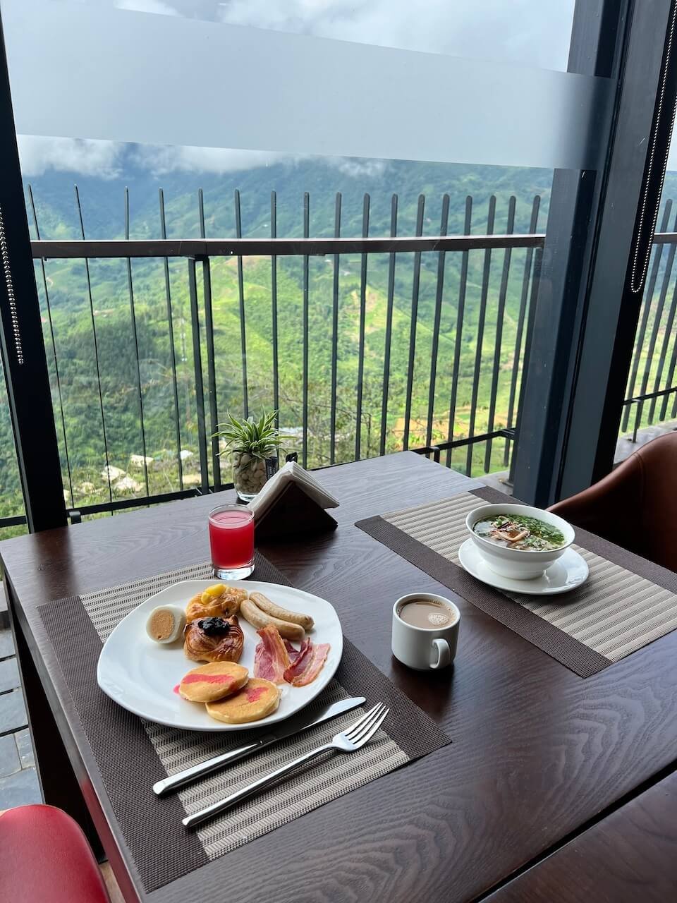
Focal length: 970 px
**need distance the round white plate at x=169, y=664 to the striped placemat at x=184, y=748
Reply in plain English.**
A string stretched from the round white plate at x=169, y=664 to the striped placemat at x=184, y=748 would measure 12.1 cm.

**Quick check: the white soup bowl wider than 25 cm? (Y/N)**
N.

**I'd like the real length of the stainless steel knife, please. Reply in plain English.**
The longest measurement of the stainless steel knife is around 21.4 cm.

**Which object, the round white plate at x=169, y=664 or the stainless steel fork, has the longer longest side? Reply in plain English.**
Comparing the real dimensions of the round white plate at x=169, y=664 and the stainless steel fork, the bigger is the round white plate.

